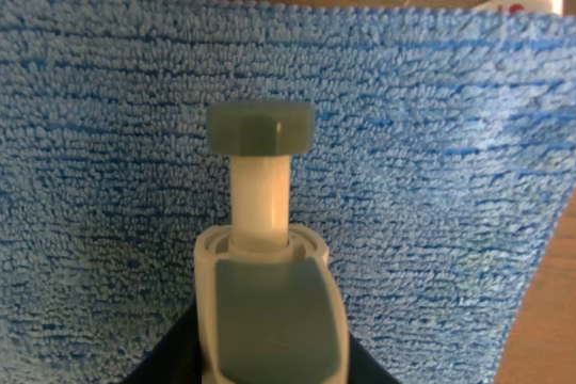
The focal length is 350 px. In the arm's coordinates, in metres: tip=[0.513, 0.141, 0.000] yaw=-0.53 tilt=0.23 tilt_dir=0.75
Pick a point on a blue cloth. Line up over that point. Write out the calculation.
Blue cloth: pixel (70, 180)
Going straight down, the gripper lands at: (249, 318)
Offset right in the image ≈ -0.044 m
Offset up in the image ≈ 0.041 m
Image right, in the arm's axes = (cos(yaw), sin(yaw)) = (cos(-0.53), sin(-0.53)) = (0.863, -0.506)
Image up, in the arm's axes = (-sin(yaw), cos(yaw)) = (0.506, 0.863)
Move = offset right × image right + offset up × image up = -0.044 × (0.863, -0.506) + 0.041 × (0.506, 0.863) = (-0.017, 0.058) m
New position = tip + move = (0.513, 0.141) + (-0.017, 0.058) = (0.496, 0.199) m
Length of the move = √((-0.017)² + 0.058²) = 0.060 m
Lined up before moving (within 0.02 m)? 0.060 ≥ 0.02, so no
